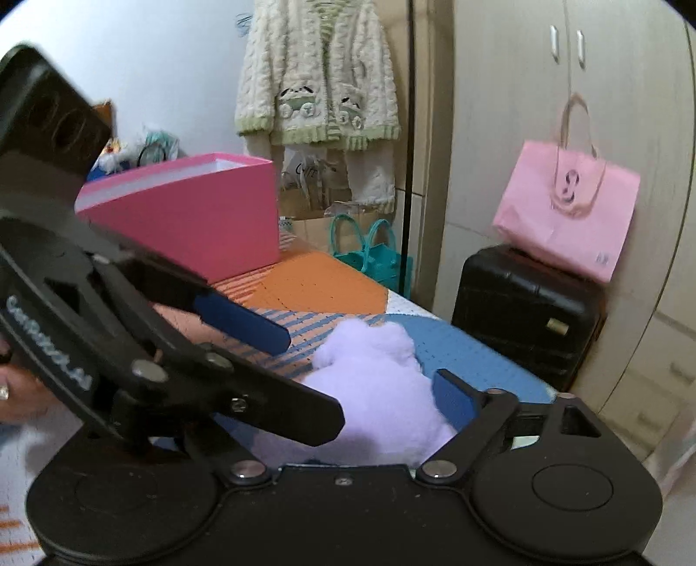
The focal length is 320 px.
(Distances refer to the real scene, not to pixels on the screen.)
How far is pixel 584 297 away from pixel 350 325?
62.1 centimetres

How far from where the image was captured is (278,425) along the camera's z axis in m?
0.099

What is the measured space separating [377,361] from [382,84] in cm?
108.7

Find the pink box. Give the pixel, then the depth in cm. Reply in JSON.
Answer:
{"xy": [192, 218], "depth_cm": 26.6}

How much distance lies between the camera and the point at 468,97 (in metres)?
0.746

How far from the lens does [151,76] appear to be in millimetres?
1012

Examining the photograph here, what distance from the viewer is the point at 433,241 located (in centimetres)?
122.7

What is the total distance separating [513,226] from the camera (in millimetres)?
665

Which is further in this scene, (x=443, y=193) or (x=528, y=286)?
(x=443, y=193)

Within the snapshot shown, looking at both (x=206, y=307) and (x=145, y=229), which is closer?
(x=206, y=307)

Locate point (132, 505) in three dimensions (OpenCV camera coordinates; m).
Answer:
(-0.037, 0.035, 0.040)

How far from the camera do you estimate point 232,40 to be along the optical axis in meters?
1.109

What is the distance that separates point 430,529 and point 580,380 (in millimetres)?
1022

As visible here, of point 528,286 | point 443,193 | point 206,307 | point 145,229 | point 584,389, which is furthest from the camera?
point 443,193

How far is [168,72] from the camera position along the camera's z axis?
3.429ft

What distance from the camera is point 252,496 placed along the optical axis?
0.049m

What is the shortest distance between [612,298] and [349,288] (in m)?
0.762

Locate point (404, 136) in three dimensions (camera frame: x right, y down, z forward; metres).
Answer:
(0.231, -0.626, 1.087)
